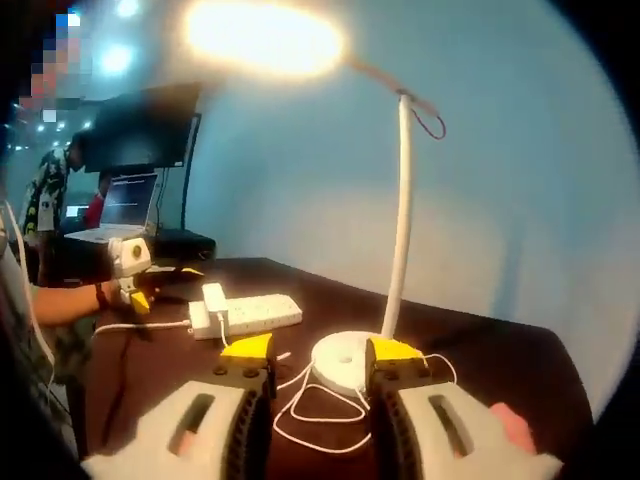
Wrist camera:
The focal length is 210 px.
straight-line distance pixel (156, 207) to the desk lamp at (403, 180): 274.7 centimeters.
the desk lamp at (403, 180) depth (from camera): 24.1 centimeters.
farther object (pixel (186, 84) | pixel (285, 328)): Pixel (186, 84).
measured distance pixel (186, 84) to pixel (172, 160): 32.8 centimeters.
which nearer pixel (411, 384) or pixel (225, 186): Pixel (411, 384).
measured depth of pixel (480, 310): 39.5 centimeters.
